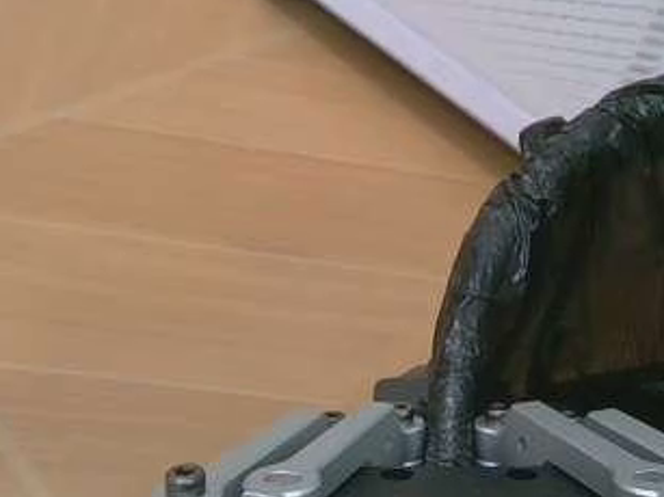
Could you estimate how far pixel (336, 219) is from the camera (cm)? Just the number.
80.2
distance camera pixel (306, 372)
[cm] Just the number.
68.3
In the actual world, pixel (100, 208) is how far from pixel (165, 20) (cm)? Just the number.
30.6
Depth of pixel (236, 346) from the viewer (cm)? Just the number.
68.9
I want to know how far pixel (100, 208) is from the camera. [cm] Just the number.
76.3
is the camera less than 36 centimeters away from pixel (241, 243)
no
